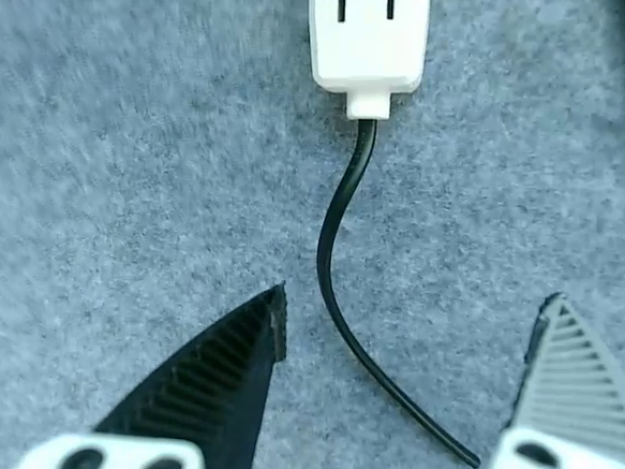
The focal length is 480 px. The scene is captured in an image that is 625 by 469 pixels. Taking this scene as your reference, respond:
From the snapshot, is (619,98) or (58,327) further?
(58,327)

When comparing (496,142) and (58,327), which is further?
(58,327)

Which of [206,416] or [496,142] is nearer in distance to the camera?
[206,416]

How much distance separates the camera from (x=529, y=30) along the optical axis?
12.8cm

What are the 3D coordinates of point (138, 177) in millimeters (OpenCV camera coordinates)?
(-61, -20, 170)

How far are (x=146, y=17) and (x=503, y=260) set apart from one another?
134 millimetres

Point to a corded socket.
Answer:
[370,25]

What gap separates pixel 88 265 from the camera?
0.184 meters

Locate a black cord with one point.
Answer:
[325, 261]

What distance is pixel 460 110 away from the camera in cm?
13.7

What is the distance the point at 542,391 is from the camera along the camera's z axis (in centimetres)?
8.8

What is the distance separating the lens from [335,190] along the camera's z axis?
15.3 cm

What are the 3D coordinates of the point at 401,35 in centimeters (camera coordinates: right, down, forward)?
(2.2, -4.9, 11.9)

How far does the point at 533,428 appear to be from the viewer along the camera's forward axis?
8.0 centimetres

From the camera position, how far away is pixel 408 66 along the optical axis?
12.2 centimetres

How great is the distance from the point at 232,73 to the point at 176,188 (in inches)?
1.72

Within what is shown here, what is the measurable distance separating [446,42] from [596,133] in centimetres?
4.7

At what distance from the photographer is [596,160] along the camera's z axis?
0.132 meters

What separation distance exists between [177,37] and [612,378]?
0.147 m
